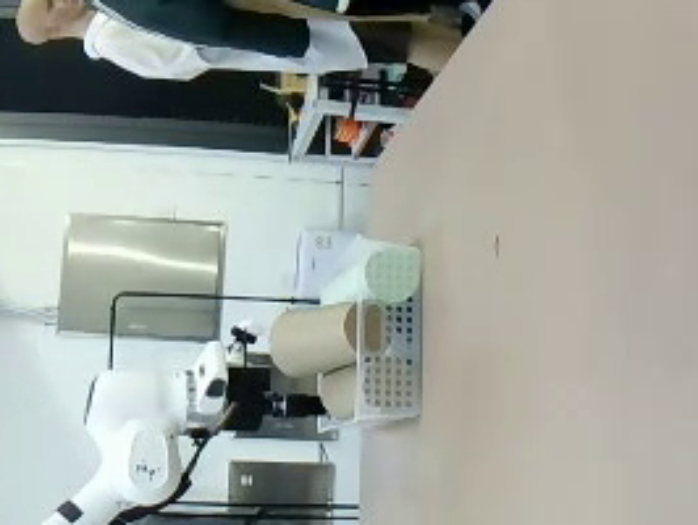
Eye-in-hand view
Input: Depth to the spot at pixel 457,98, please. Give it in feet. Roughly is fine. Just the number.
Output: 3
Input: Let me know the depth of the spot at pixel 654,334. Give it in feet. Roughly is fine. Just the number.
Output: 2
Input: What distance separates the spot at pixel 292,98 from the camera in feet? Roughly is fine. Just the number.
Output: 13
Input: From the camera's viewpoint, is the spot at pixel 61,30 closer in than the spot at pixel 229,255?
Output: Yes
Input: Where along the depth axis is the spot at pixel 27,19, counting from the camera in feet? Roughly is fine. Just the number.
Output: 9
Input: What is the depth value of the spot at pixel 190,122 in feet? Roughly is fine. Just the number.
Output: 16
